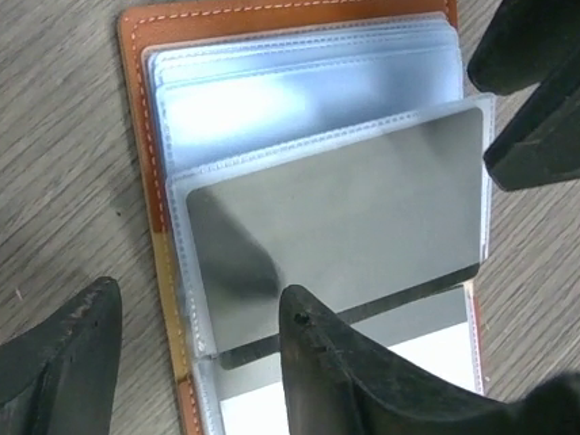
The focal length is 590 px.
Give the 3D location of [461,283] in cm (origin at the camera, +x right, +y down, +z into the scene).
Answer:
(5.1, 2.0, 18.6)

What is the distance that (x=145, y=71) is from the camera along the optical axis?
0.475 ft

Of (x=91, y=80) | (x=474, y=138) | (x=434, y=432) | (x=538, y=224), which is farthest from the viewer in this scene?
(x=538, y=224)

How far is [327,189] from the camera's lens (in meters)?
0.156

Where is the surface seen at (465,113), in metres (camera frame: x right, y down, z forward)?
(0.047, -0.028, 0.168)

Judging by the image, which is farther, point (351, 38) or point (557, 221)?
point (557, 221)

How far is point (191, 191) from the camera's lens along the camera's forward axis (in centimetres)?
13.9

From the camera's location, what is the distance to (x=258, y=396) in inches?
6.50

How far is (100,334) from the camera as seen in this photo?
0.112m

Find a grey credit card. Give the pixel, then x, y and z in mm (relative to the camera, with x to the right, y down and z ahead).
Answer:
(338, 225), at (12, 2, 160)

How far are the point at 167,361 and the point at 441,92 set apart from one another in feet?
0.363

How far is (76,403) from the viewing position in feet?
0.300

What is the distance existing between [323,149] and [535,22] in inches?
2.19

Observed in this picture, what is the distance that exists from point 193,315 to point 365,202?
55 millimetres

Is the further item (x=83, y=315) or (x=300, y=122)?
(x=300, y=122)

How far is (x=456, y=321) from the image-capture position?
0.625ft

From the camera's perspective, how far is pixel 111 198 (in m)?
0.151
